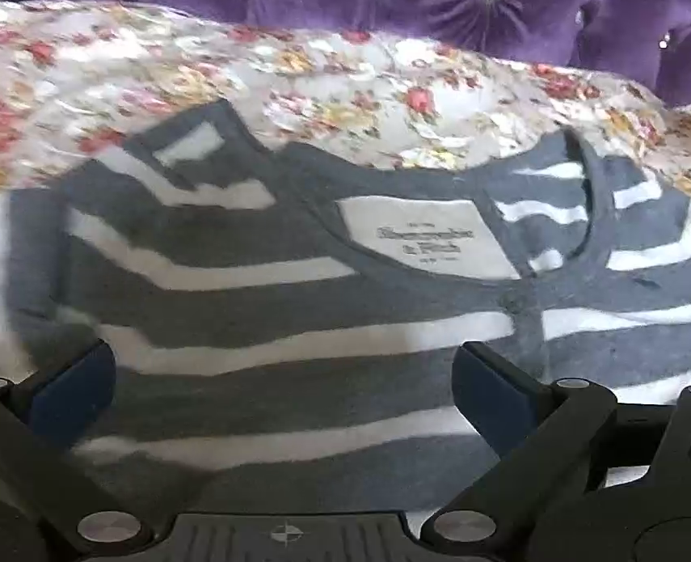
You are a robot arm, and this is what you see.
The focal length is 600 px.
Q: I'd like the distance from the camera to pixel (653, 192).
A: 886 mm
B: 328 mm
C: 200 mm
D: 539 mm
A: B
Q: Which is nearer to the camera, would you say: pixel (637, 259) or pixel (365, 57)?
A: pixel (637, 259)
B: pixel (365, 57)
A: A
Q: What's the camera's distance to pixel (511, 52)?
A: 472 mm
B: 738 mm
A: A
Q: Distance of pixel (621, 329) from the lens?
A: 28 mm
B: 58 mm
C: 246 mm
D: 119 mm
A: C
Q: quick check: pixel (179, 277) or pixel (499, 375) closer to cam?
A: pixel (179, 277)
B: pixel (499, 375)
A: B
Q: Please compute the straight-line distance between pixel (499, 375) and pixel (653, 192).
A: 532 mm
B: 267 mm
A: B
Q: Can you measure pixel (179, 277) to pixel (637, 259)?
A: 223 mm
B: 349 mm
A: A
